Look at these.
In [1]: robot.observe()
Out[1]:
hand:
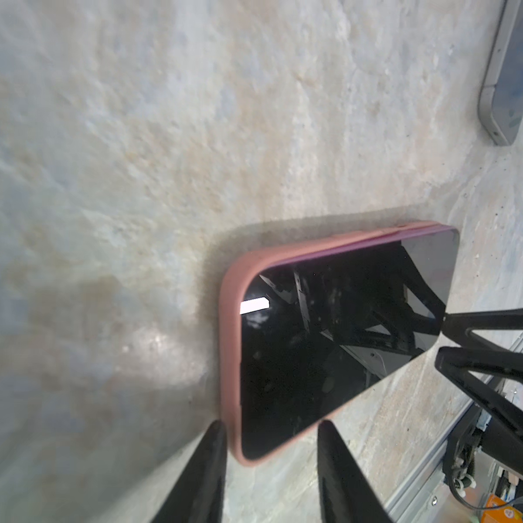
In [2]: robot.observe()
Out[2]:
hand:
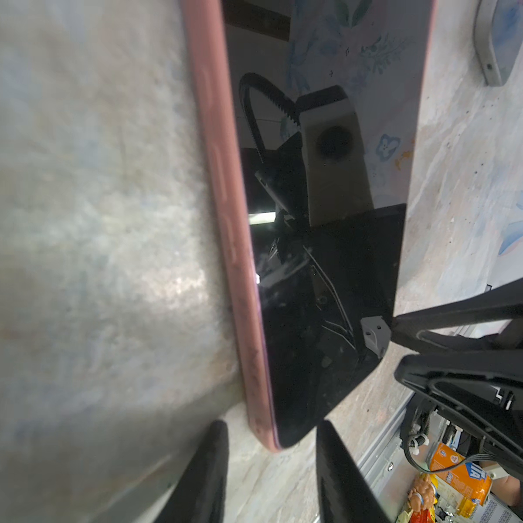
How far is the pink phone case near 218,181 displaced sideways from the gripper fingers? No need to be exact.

1 cm to the left.

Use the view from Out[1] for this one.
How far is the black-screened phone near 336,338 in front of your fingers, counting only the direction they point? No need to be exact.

3 cm.

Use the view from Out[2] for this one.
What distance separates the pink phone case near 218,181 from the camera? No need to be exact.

6 cm.

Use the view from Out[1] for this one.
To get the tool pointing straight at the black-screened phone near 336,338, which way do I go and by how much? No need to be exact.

3 cm to the right and 1 cm up.

